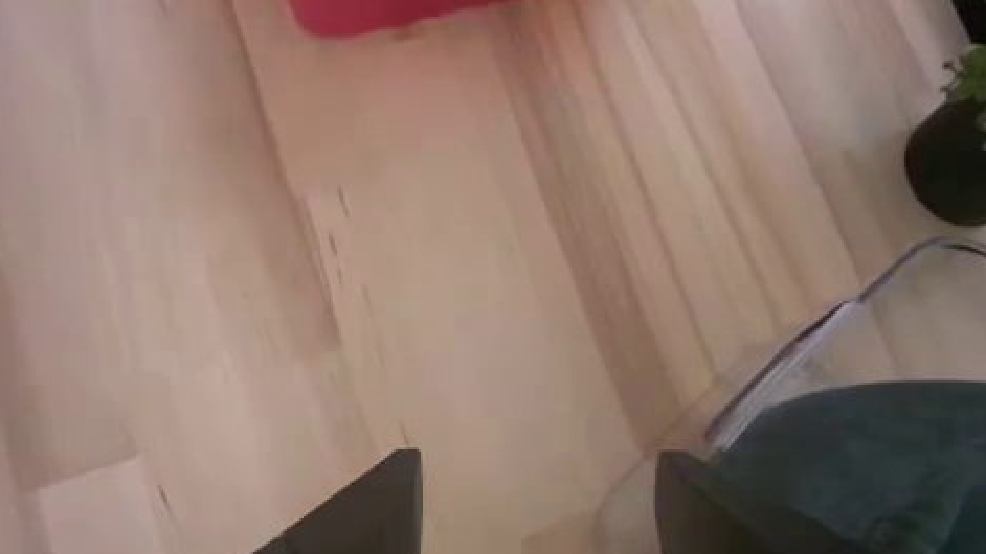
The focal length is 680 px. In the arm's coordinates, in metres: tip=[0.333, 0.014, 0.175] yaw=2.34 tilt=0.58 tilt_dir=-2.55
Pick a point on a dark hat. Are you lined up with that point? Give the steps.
Dark hat: pixel (949, 509)
Spot straight below the gripper: (458, 497)
Gap right in the image ≈ 0.138 m
Gap up in the image ≈ -0.006 m
Image right, in the arm's axes = (cos(yaw), sin(yaw)) = (cos(2.34), sin(2.34)) = (-0.696, 0.718)
Image up, in the arm's axes = (-sin(yaw), cos(yaw)) = (-0.718, -0.696)
Move = gap right × image right + gap up × image up = 0.138 × (-0.696, 0.718) + (-0.006) × (-0.718, -0.696) = (-0.092, 0.103) m
New position = tip + move = (0.333, 0.014) + (-0.092, 0.103) = (0.241, 0.117) m
Distance to move = √((-0.092)² + 0.103²) = 0.138 m
Lined up (within 0.02 m)? 0.138 ≥ 0.02, so no
